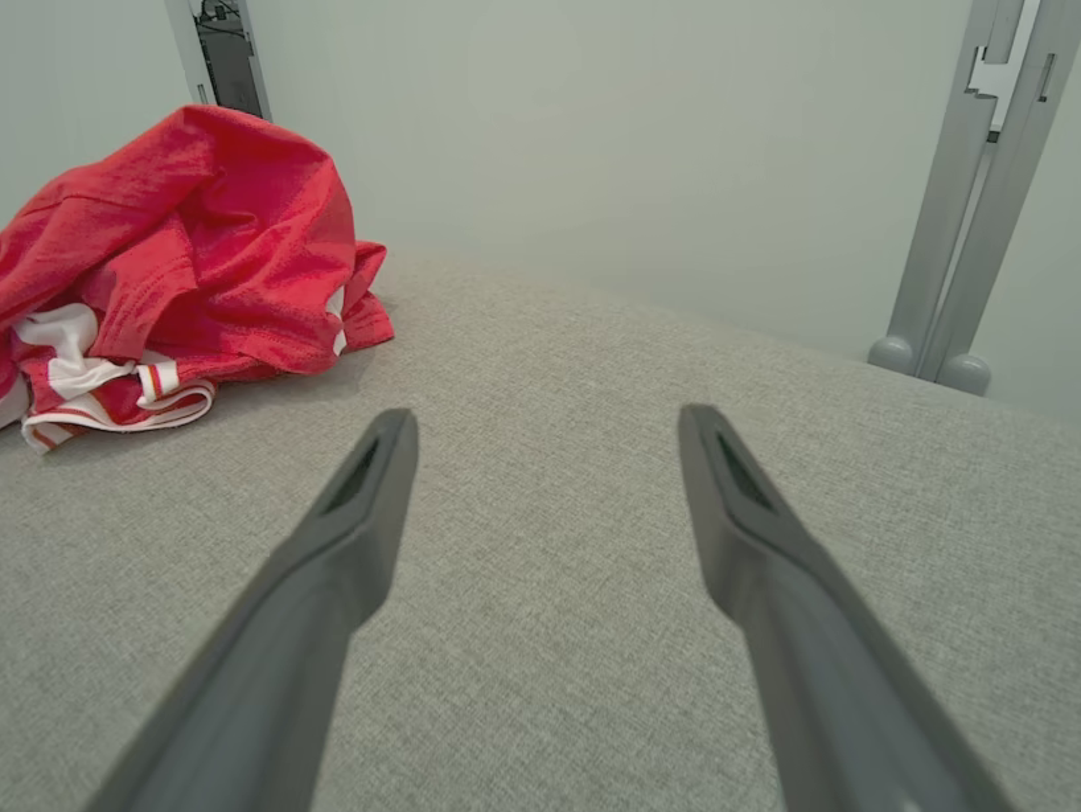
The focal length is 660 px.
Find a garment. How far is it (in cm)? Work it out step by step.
Location: (139, 265)
Edge pixels: (56, 179), (192, 421)
Size in pixels = sqrt((192 - 56)^2 + (421 - 179)^2) = 278 px
Physical size ≈ 13.4 cm
Depth = focal length * physical size / size in pixels = 660 * 13.4 / 278 = 31.8 cm
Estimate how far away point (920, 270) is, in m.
0.61
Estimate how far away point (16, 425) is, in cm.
35.5
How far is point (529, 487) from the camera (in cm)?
27.9
